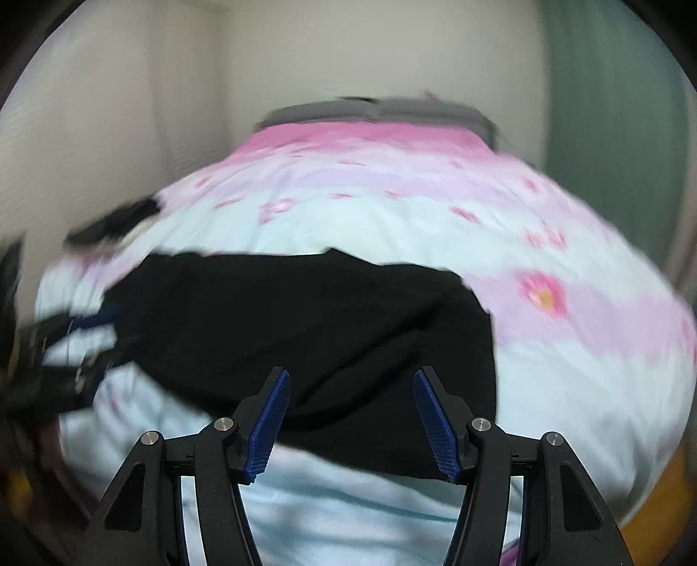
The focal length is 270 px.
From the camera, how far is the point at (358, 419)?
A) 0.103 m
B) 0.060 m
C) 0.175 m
C) 0.175 m
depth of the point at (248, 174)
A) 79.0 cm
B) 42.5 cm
A) 79.0 cm
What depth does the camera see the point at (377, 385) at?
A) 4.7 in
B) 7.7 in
B) 7.7 in
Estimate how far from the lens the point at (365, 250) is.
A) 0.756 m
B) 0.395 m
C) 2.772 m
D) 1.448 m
B) 0.395 m
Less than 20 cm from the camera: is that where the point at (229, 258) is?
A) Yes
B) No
B) No
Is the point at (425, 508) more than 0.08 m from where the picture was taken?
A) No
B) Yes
B) Yes
